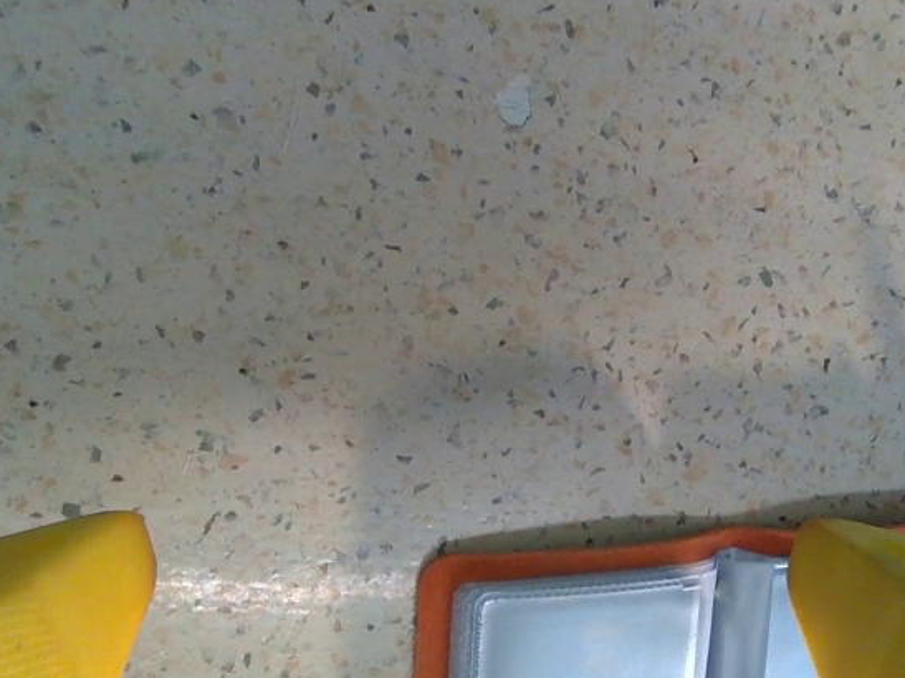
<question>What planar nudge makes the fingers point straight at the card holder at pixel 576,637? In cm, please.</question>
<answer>Correction is 2 centimeters right and 5 centimeters down.</answer>
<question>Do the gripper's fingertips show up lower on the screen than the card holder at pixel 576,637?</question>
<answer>No.</answer>
